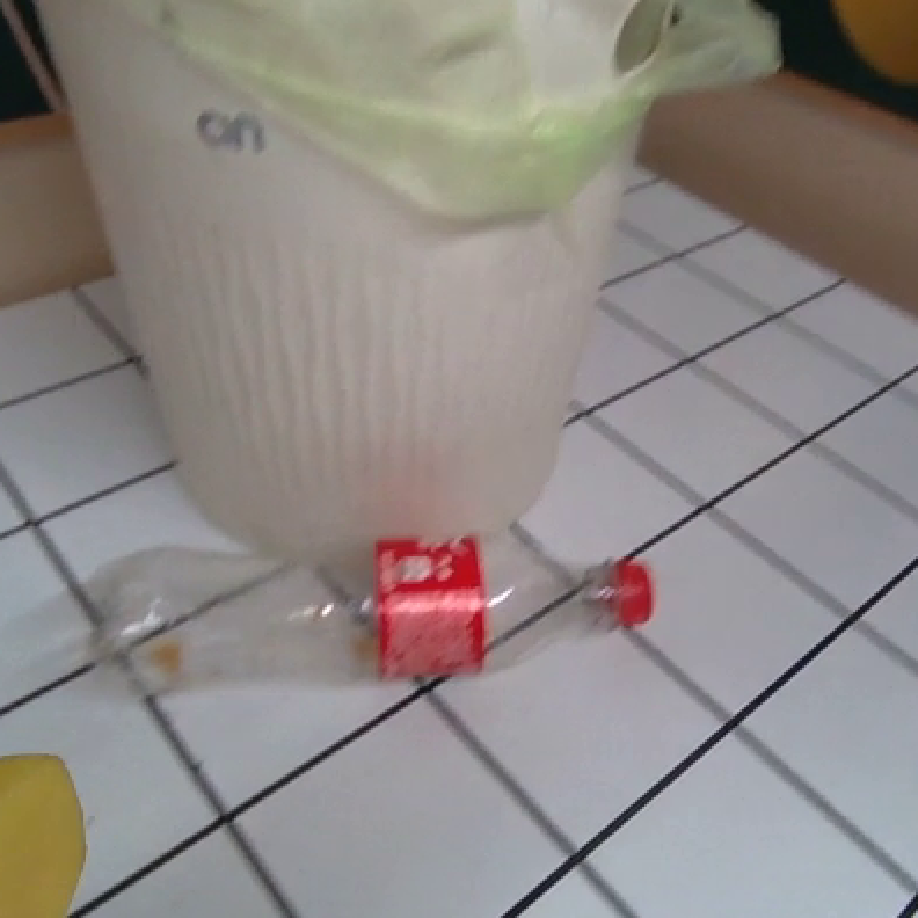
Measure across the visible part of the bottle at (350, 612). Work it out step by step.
True size ≈ 25.7 cm
Endpoints: (99, 622), (653, 600)
Apparent size = √((653 − 99)² + (622 − 600)²) = 554 px
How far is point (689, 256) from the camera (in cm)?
73.7
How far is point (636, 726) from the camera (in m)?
0.414
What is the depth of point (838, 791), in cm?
40.0
